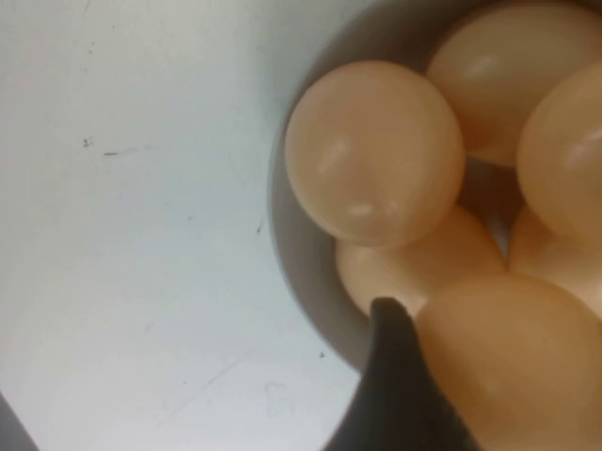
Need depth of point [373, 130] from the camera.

approx. 12.8 cm

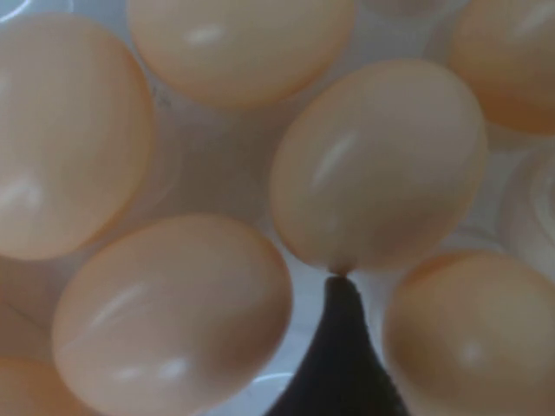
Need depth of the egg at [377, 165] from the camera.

approx. 10.9 cm

